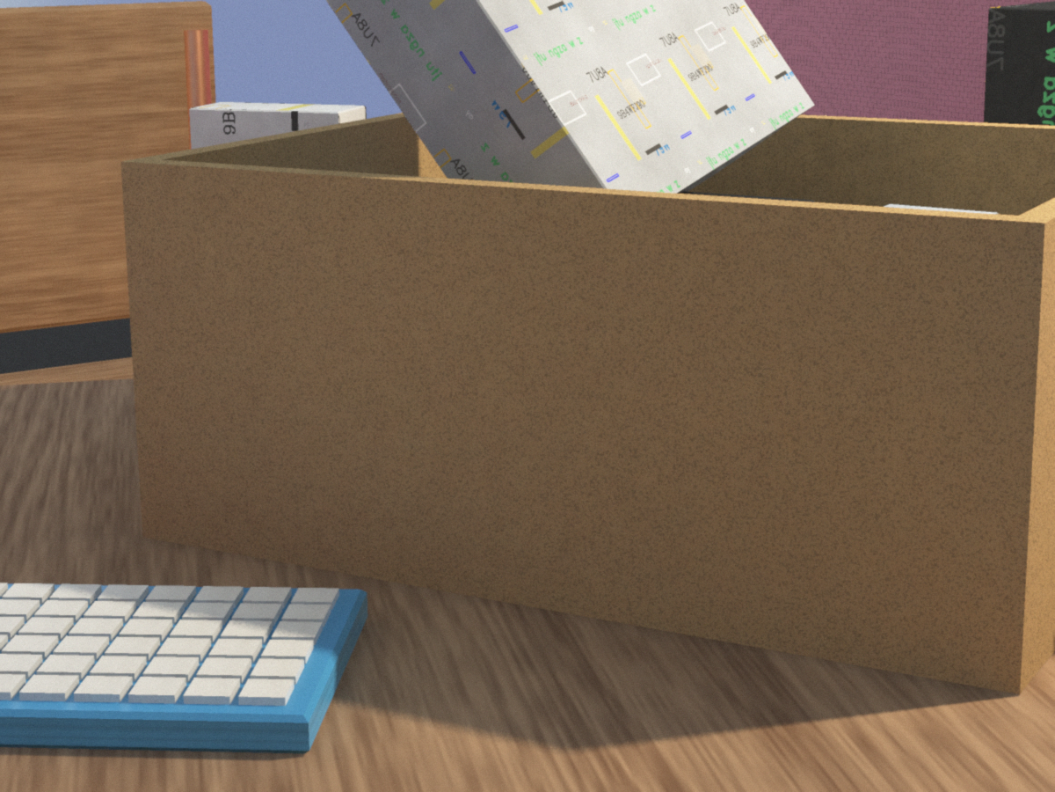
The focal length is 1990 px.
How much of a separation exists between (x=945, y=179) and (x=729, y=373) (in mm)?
290

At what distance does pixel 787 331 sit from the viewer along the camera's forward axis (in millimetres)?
725

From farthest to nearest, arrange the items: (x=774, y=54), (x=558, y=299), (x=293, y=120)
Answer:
(x=293, y=120) → (x=774, y=54) → (x=558, y=299)

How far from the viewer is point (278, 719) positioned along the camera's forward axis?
66.6 cm

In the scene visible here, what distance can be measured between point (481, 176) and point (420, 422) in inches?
4.10

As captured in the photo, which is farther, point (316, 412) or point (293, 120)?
point (293, 120)

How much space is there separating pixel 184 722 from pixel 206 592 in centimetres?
11.5

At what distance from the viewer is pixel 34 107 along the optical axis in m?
2.11

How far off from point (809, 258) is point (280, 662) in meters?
0.24

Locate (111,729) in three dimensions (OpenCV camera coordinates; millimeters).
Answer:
(-140, 112, 670)

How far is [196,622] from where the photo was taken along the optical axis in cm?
74.4

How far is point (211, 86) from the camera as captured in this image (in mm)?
2207

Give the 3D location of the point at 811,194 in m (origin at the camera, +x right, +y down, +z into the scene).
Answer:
(0.145, -0.103, 1.015)

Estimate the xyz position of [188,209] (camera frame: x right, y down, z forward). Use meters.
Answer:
(-0.144, -0.079, 0.847)

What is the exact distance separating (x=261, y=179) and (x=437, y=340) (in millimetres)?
103

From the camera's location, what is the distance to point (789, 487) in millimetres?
738

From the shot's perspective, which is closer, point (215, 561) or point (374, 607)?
point (374, 607)

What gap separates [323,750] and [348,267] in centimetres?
22.3

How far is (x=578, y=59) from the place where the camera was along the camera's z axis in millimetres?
823

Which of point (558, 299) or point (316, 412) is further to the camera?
point (316, 412)

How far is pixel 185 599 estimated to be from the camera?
769mm

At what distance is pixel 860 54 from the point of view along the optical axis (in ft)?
16.73

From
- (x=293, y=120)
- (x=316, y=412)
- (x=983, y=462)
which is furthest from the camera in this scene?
(x=293, y=120)
